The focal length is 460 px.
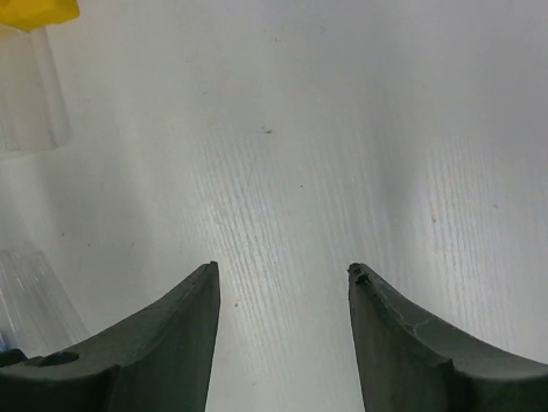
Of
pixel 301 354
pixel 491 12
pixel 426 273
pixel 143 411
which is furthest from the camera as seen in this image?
pixel 301 354

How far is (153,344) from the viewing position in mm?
82

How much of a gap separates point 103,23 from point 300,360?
239mm

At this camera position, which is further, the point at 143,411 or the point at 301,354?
the point at 301,354

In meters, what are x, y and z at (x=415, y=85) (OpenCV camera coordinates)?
(0.076, -0.064, 0.242)

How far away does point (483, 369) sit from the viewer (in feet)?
0.208

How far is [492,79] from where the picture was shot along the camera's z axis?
23.2 cm

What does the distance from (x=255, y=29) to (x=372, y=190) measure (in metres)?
0.112

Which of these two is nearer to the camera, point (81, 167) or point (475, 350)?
point (475, 350)

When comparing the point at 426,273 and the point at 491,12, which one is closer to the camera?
the point at 491,12

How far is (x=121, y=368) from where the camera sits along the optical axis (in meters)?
0.066

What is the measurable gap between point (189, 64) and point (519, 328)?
9.52 inches

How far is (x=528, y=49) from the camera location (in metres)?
0.226

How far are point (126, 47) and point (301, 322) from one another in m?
0.198

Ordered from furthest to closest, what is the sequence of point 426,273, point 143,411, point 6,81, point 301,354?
point 6,81, point 301,354, point 426,273, point 143,411

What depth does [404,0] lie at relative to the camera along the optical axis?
0.237 meters

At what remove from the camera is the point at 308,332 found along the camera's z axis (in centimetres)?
27.8

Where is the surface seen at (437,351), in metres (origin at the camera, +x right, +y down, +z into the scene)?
(0.028, 0.025, 0.076)

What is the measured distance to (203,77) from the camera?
271 millimetres

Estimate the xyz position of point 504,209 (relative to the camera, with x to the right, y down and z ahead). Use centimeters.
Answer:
(12.4, 0.2, 24.0)

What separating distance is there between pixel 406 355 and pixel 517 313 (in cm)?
20.5

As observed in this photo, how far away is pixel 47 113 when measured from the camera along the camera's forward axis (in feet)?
0.983

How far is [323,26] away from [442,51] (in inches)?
2.55
